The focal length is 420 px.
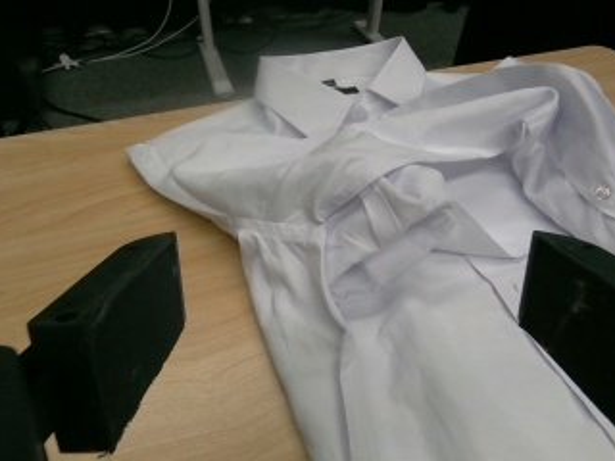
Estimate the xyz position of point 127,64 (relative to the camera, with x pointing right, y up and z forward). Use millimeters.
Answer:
(-717, 664, 1666)

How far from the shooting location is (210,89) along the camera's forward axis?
1575mm

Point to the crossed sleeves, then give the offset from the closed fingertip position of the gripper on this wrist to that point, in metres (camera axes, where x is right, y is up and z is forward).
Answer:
(404, 181), offset (0.047, 0.037, 0.136)

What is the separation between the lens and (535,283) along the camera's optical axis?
0.090m

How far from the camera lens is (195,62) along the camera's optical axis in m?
1.696

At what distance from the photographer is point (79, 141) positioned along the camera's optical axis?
1.256 ft

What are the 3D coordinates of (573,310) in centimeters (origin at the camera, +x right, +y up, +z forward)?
(5.1, -1.5, 7.9)

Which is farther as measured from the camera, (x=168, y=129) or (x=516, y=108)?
(x=168, y=129)

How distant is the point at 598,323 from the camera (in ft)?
0.239

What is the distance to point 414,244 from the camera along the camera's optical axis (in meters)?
0.280

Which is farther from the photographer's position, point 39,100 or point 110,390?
point 39,100

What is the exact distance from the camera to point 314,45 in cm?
183.9

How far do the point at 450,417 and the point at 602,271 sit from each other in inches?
7.35

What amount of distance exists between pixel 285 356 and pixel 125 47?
187.9 cm

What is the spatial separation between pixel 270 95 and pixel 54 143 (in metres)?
0.200

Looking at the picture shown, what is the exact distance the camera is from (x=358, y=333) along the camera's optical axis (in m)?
0.268
